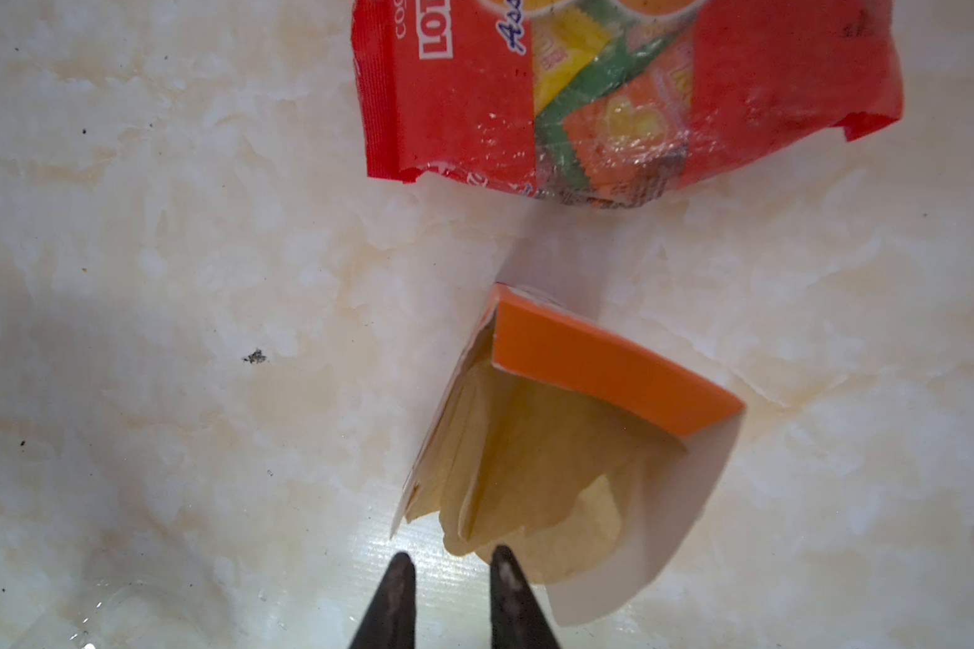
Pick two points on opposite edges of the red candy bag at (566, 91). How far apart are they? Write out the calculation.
Real size ≈ 18.2 cm
Opposite edges: (359, 91), (901, 91)
Apparent size = 901 - 359 = 542 px
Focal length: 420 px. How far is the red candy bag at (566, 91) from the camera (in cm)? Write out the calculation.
Depth = focal length × real size / apparent size = 420 × 18.2 / 542 = 14.1 cm
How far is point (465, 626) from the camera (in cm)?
21.8
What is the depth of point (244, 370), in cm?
22.4
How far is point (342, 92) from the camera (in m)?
0.202
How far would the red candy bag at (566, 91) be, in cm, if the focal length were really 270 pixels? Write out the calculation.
Depth = focal length × real size / apparent size = 270 × 18.2 / 542 = 9.1 cm
